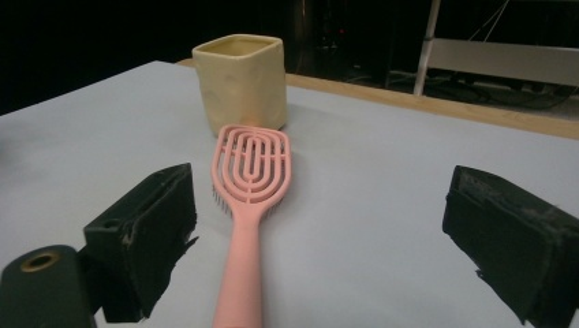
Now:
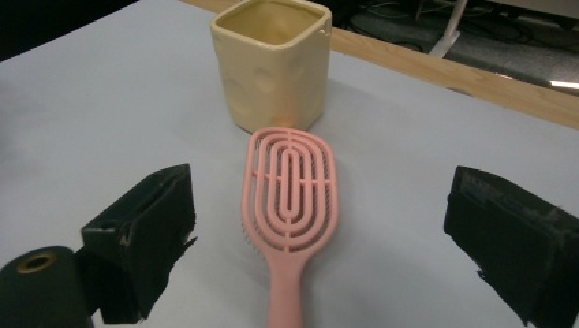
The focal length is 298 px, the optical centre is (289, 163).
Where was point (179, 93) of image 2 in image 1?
[169, 120]
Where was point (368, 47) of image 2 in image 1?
[328, 86]
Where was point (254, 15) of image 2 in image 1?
[227, 49]
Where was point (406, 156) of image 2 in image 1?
[354, 148]
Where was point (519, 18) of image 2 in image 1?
[475, 83]
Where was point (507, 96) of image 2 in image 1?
[441, 110]
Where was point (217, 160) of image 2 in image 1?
[197, 159]
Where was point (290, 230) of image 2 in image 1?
[251, 187]
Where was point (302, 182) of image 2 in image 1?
[262, 157]
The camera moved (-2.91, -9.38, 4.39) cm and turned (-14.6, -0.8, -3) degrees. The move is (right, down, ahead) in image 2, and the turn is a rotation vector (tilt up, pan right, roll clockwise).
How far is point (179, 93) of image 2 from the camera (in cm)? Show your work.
In image 1: (169, 120)
Lens distortion: small
Without the rotation = (169, 120) rotated by (14.6, 0.8, 3) degrees = (170, 31)
Shift in y = 31 - 93 = -62 px
Pixels from centre = 31 - 163 = -132 px
Depth = (focal length * move down - pixels from centre * move ahead) / shift = (298 * (-9.38) - (-132) * 4.39) / (-62) = (-2795.24 - (-579.48)) / (-62) = -2215.76 / (-62) = 35.7 cm
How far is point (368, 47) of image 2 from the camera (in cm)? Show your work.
In image 1: (328, 86)
Lens distortion: small
Without the rotation = (328, 86) rotated by (14.6, 0.8, 3) degrees = (343, 0)
Shift in y = 0 - 47 = -47 px
Pixels from centre = 0 - 163 = -163 px
Depth = (focal length * move down - pixels from centre * move ahead) / shift = (298 * (-9.38) - (-163) * 4.39) / (-47) = (-2795.24 - (-715.57)) / (-47) = -2079.67 / (-47) = 44.2 cm
